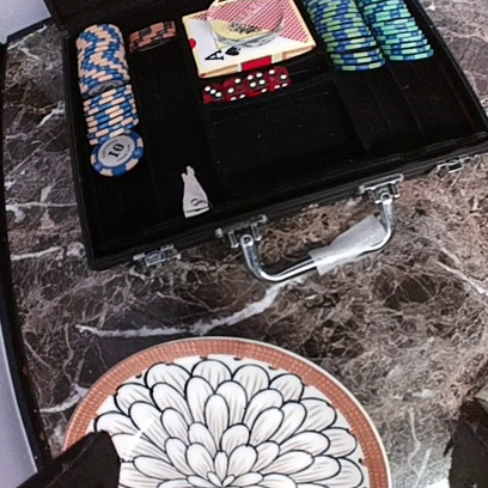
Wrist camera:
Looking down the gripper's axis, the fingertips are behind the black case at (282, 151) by 0.22 metres.
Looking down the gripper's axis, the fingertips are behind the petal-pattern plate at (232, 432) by 0.11 metres.
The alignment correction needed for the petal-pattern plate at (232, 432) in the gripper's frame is 0.03 metres to the left and 0.12 metres down.
